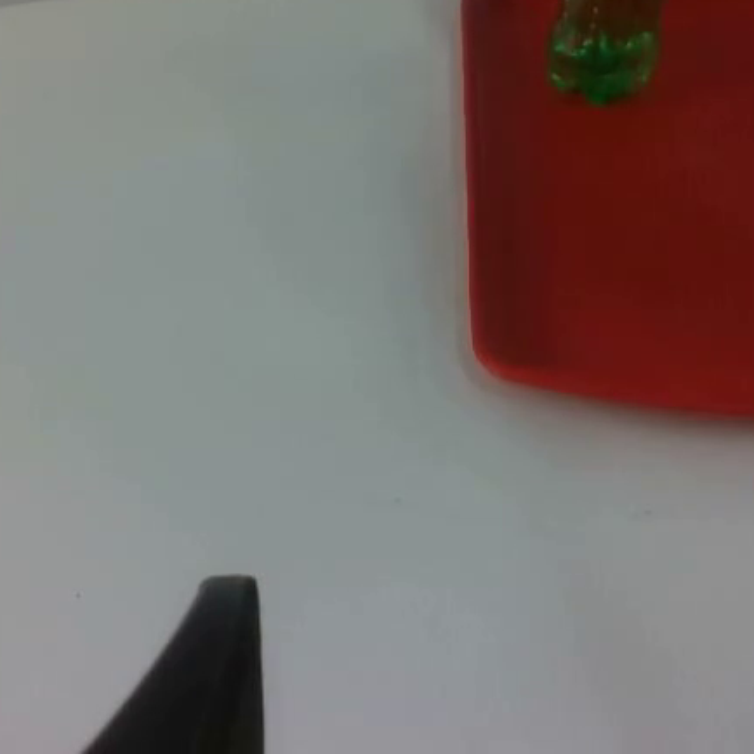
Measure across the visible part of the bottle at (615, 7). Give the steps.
True size ~ 5.2 cm
Edges: (563, 0), (659, 14)
Size in the image = sqrt((659 - 563)**2 + (14 - 0)**2) = 97 px
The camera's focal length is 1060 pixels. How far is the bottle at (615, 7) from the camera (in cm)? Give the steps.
Depth = focal length * true size / size in the image = 1060 * 5.2 / 97 = 56.8 cm
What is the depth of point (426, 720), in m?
0.399
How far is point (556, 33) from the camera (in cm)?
61.5
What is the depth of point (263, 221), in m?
0.574
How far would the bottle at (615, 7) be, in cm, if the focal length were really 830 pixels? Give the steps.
Depth = focal length * true size / size in the image = 830 * 5.2 / 97 = 44.5 cm
